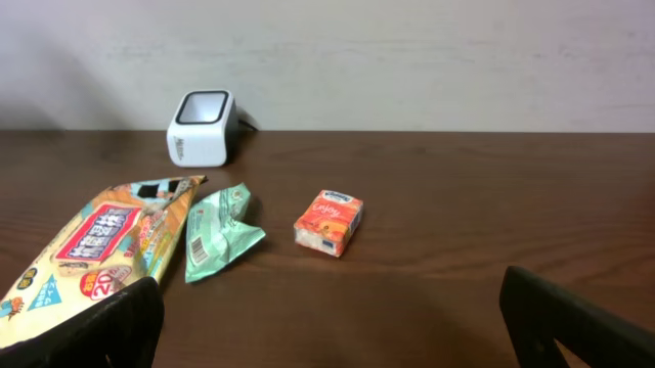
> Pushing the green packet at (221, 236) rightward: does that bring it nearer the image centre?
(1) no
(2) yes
(2) yes
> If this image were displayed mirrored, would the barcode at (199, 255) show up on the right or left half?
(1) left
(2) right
(2) right
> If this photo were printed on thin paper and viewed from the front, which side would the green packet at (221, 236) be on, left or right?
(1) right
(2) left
(2) left
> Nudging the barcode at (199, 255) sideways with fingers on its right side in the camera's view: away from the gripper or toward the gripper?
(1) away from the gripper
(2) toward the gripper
(1) away from the gripper
